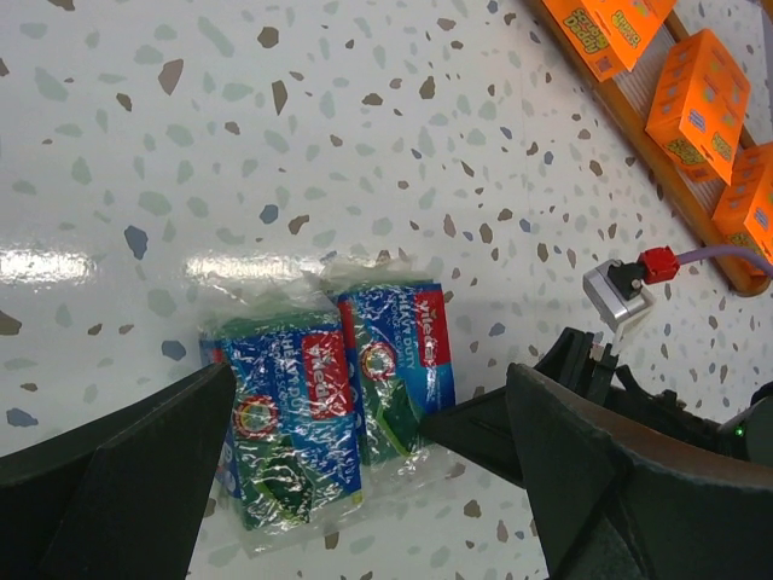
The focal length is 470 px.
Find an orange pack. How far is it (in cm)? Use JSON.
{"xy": [702, 93], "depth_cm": 49.9}
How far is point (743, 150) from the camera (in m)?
0.611
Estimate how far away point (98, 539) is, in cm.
7.7
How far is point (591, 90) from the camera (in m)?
0.518
